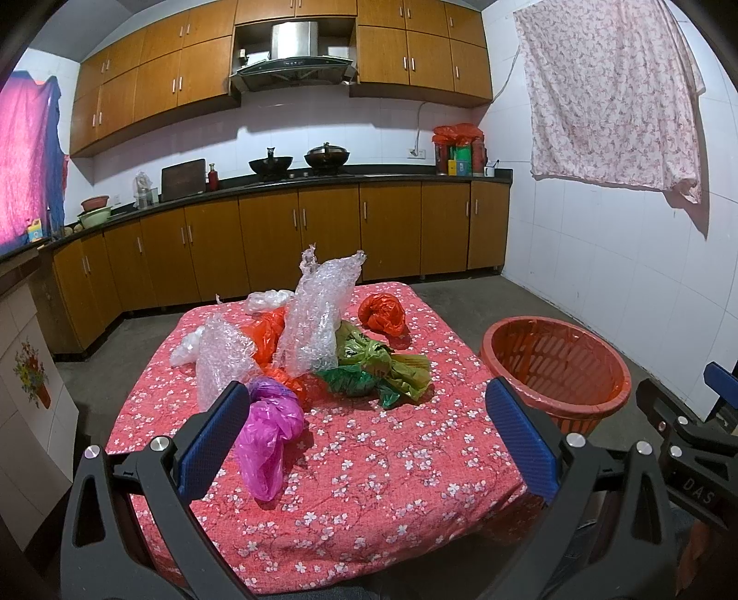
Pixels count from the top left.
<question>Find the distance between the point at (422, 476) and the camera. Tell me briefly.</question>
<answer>Maybe 22.9 cm.</answer>
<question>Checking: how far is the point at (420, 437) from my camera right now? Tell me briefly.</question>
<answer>27.4 cm from the camera.</answer>
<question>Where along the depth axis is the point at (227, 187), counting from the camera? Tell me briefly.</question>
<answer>I'd say 191.8 cm.</answer>
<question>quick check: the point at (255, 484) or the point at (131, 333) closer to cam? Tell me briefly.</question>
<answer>The point at (255, 484) is in front.</answer>
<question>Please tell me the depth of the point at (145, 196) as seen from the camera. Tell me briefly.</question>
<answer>About 159.8 cm.</answer>
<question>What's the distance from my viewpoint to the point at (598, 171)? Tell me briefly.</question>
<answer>Approximately 104.3 cm.</answer>
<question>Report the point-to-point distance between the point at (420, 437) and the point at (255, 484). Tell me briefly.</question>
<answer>17.2 cm</answer>
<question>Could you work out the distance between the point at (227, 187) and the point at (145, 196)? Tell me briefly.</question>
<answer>They're about 71.2 cm apart.</answer>
